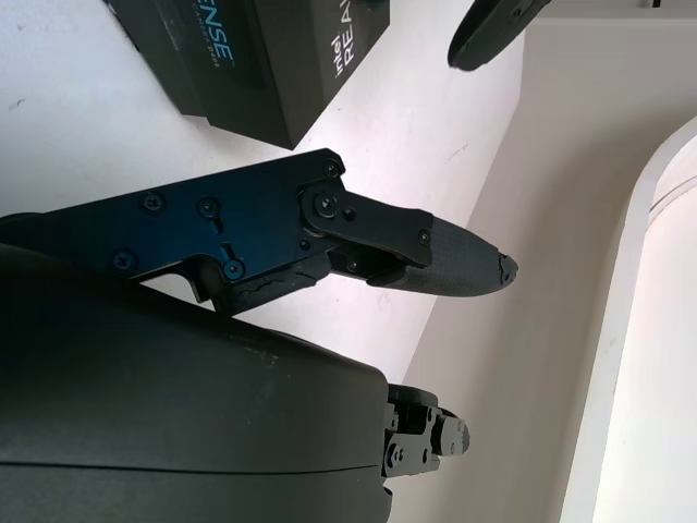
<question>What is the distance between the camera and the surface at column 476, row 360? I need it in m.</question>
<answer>Estimated at 0.904 metres.</answer>
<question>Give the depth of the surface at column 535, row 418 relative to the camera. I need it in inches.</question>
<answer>32.6 inches from the camera.</answer>
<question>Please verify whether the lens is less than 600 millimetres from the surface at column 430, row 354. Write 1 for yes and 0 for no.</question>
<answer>0</answer>
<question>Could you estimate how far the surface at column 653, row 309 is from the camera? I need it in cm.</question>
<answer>The surface at column 653, row 309 sits about 84.4 centimetres away.</answer>
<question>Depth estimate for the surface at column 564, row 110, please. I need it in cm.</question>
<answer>Maybe 111.4 centimetres.</answer>
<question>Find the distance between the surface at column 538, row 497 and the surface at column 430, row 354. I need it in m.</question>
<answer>My estimate is 0.323 metres.</answer>
